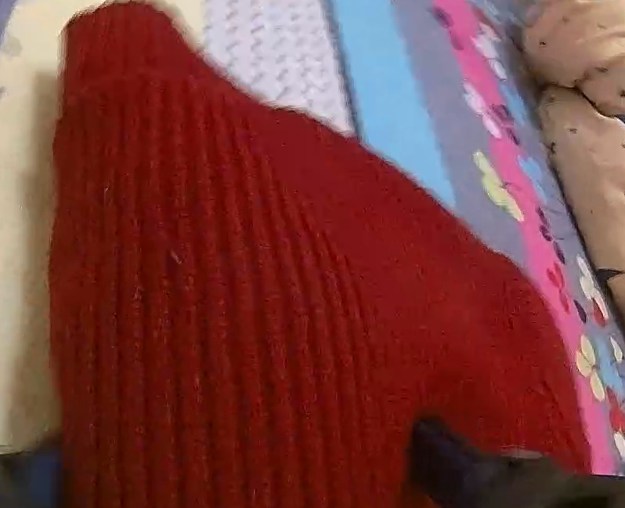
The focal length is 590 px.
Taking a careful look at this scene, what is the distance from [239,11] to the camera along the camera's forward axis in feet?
1.044

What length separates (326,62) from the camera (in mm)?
363

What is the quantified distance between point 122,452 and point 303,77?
267 millimetres

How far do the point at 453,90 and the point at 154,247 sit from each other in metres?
0.461

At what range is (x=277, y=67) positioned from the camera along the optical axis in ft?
1.040

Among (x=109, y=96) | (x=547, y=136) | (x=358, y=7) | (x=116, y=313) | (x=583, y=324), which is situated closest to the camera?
(x=116, y=313)

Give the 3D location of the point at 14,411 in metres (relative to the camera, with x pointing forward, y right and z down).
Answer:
(0.148, -0.085, 0.045)

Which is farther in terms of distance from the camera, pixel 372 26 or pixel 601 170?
pixel 601 170

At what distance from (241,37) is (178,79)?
5.96 inches

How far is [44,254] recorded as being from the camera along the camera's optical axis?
6.92 inches

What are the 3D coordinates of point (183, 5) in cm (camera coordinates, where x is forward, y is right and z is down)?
(28.4, -6.6, -13.2)

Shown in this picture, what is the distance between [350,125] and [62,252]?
9.22 inches

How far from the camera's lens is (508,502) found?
80 mm

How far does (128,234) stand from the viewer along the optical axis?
0.138m

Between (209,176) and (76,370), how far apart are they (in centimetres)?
6.1

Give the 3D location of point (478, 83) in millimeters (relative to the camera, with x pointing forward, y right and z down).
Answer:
(616, 187, -190)

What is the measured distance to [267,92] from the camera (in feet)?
0.981

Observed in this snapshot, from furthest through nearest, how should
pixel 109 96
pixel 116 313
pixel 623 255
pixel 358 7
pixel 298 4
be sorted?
pixel 623 255
pixel 358 7
pixel 298 4
pixel 109 96
pixel 116 313

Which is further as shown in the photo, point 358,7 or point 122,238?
point 358,7

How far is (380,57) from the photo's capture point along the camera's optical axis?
0.431 metres

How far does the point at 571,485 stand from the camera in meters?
0.086

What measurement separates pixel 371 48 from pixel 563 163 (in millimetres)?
376

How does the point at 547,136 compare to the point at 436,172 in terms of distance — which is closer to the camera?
the point at 436,172
